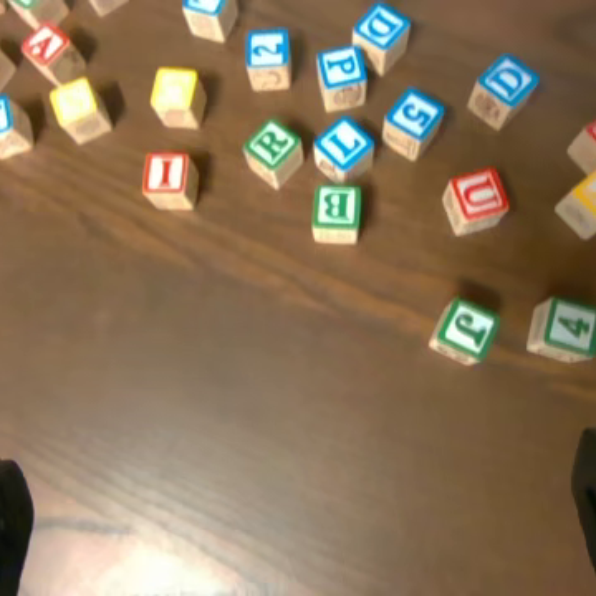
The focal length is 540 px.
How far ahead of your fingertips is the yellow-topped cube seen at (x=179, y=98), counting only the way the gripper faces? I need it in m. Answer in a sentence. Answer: Along where the gripper points, the separation between its tips and the yellow-topped cube seen at (x=179, y=98) is 0.333 m.
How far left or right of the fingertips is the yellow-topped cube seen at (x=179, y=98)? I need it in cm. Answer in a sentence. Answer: Laterally, the yellow-topped cube seen at (x=179, y=98) lies away from the gripper tips by 7.6 cm to the left.
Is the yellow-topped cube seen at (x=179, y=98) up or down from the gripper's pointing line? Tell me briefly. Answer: The gripper should go up.
